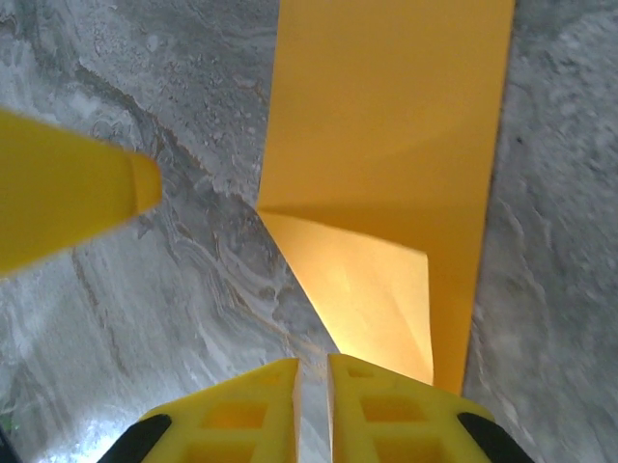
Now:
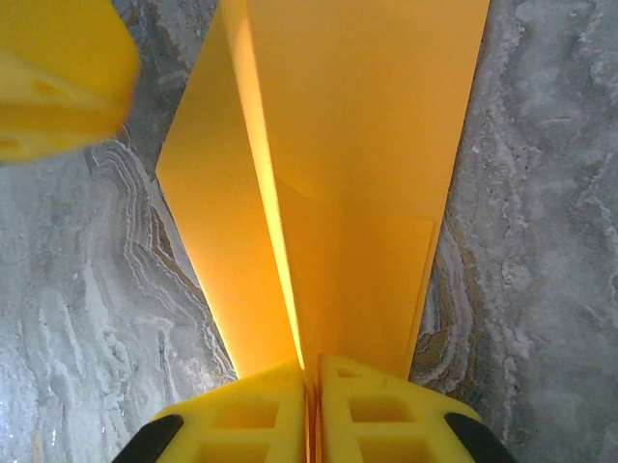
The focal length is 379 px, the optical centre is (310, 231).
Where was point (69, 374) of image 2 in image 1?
hidden
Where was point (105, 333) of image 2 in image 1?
[228, 367]
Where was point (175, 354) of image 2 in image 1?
hidden
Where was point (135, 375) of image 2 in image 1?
hidden
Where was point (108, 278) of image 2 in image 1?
[216, 332]
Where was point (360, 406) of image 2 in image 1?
on the gripper
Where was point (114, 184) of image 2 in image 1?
[195, 268]
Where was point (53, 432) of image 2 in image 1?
hidden
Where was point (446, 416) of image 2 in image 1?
on the gripper
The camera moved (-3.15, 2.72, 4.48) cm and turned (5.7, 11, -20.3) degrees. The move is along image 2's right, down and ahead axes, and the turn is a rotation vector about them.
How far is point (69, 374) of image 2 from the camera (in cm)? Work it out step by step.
Match in image 1: hidden, so can't triangulate
Depth by eye ≈ 12.7 cm
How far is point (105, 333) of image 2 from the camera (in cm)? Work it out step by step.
Match in image 1: (228, 367)
Lens distortion: small
Corrected for the turn = (228, 367) rotated by (-5.7, -11, 20.3) degrees = (88, 367)
Disparity in y = 367 - 333 = 34 px
Pixels from centre = 367 - 231 = 136 px
Depth = (focal length × move down - pixels from centre × move ahead) / disparity = (379 × 2.72 - 136 × 4.48) / 34 = (1030.88 - 609.28) / 34 = 421.6 / 34 = 12.4 cm
